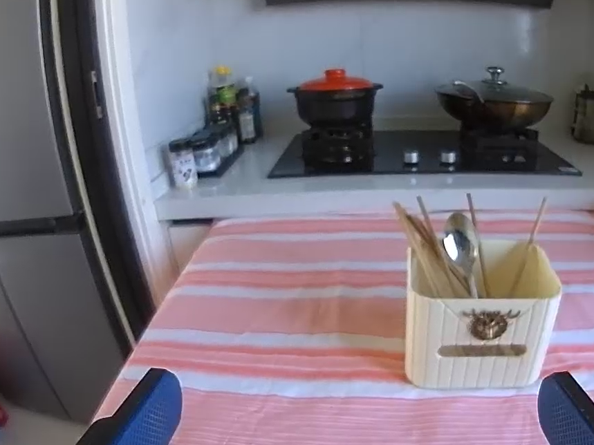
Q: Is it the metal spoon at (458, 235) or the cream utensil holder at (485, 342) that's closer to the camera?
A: I'd say the cream utensil holder.
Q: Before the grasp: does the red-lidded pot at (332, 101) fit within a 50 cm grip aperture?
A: yes
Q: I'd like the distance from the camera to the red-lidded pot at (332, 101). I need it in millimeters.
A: Estimated at 989 mm.
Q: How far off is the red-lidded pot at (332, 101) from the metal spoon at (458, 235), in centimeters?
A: I get 63.9 cm.
